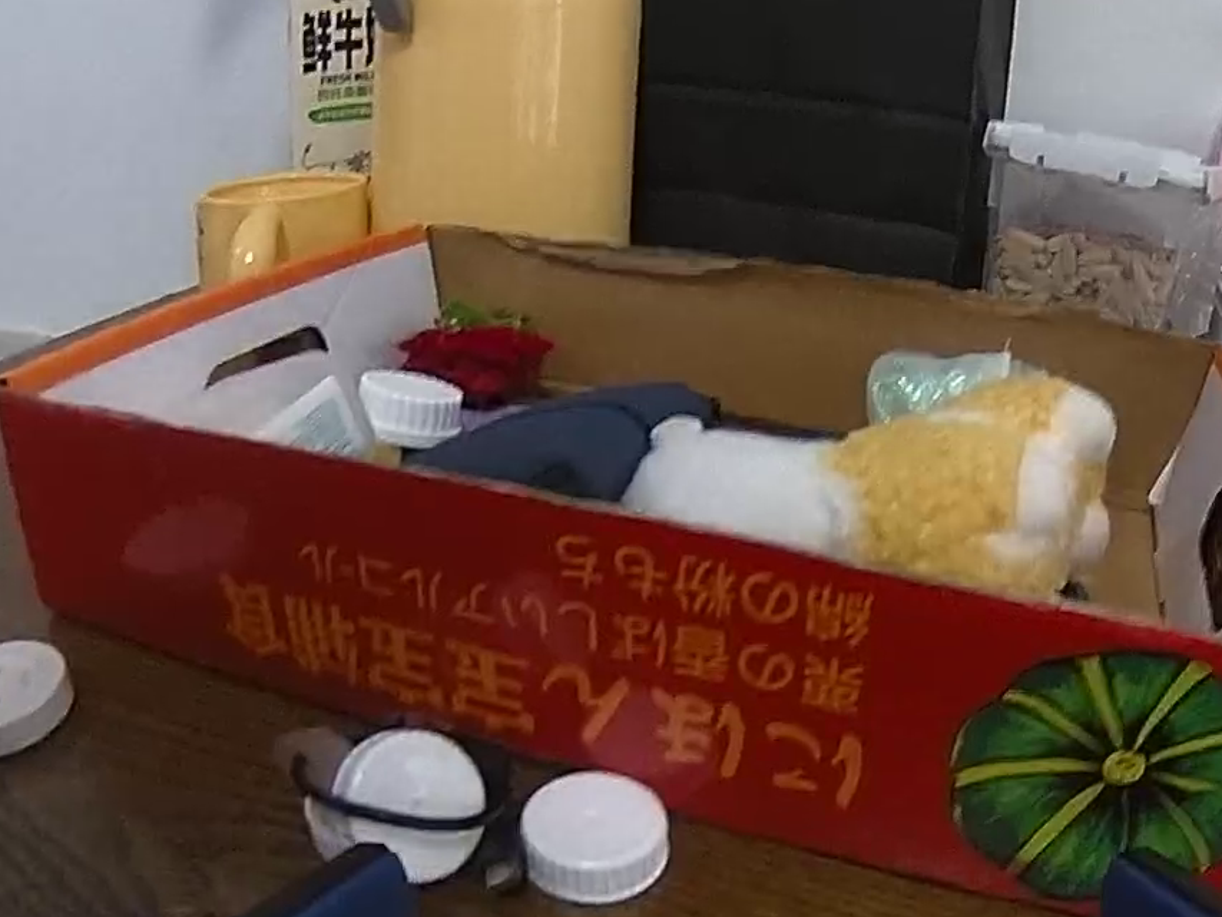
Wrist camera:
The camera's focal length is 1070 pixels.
Please say whether the white bottle cap seen at (593, 833) is narrow enough for gripper fingers that open to 5 cm. Answer yes or no. -> yes
In relation to the plush toy seen at (983, 490), is the white bottle cap seen at (593, 833) right or left in the image? -> left
is the plush toy seen at (983, 490) down or up from the white bottle cap seen at (593, 833) in the photo? one word answer -> up
